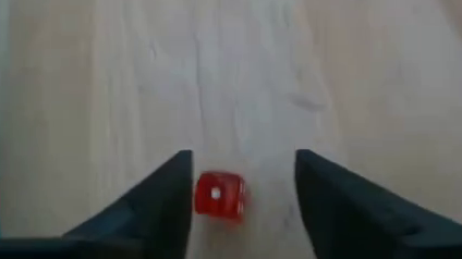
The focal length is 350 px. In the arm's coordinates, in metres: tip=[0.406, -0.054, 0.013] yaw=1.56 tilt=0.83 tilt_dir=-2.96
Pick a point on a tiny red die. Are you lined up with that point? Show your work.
Tiny red die: at (219, 197)
Where the gripper would land if it went straight down: (248, 171)
Offset right in the picture ~ -0.009 m
Offset up in the picture ~ -0.009 m
Picture right, in the arm's axes = (cos(yaw), sin(yaw)) = (cos(1.56), sin(1.56)) = (0.011, 1.000)
Picture up, in the arm's axes = (-sin(yaw), cos(yaw)) = (-1.000, 0.011)
Move = offset right * picture right + offset up * picture up = -0.009 * (0.011, 1.000) + (-0.009) * (-1.000, 0.011) = (0.009, -0.009) m
Target = tip + move = (0.406, -0.054) + (0.009, -0.009) = (0.415, -0.063) m
Length of the move = sqrt(0.009**2 + (-0.009)**2) = 0.013 m
Lined up (within 0.02 m)? 0.013 < 0.02, so yes
